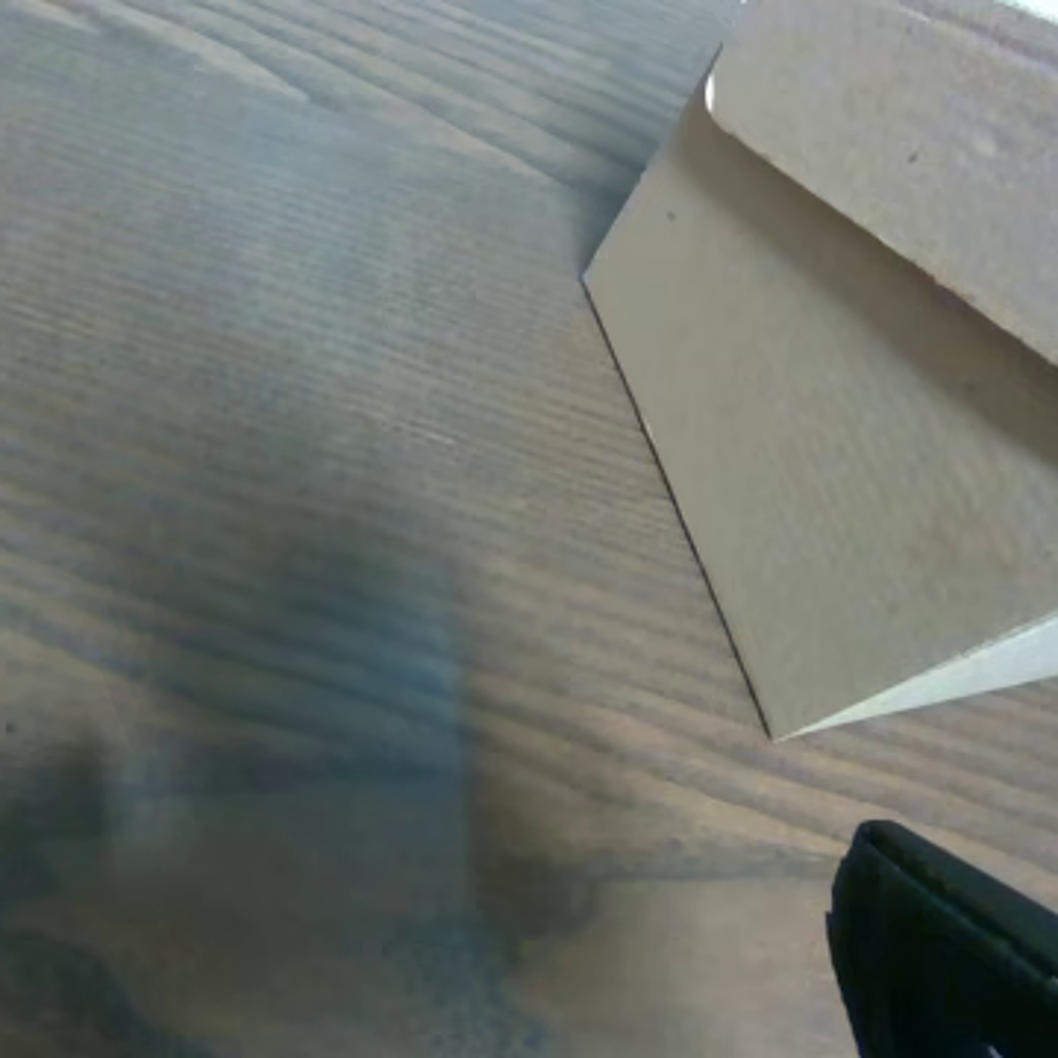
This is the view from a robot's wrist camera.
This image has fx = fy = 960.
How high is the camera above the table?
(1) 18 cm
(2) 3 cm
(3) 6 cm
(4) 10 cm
(1)
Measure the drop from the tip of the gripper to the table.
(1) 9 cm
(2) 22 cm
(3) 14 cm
(1)
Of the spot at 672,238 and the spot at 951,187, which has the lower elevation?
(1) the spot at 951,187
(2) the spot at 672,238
(2)
